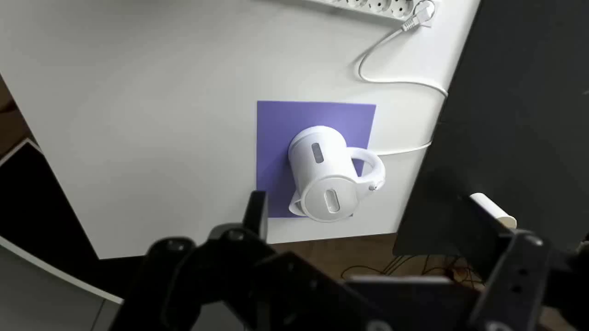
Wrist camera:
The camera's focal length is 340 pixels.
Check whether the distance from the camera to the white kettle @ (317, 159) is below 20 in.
no
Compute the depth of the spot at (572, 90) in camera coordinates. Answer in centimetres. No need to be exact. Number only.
76
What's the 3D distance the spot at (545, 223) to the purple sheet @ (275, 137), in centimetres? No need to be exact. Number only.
86
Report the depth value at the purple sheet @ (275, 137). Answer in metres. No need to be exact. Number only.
0.76
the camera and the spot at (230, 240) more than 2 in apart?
yes
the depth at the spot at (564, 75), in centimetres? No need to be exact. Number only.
74
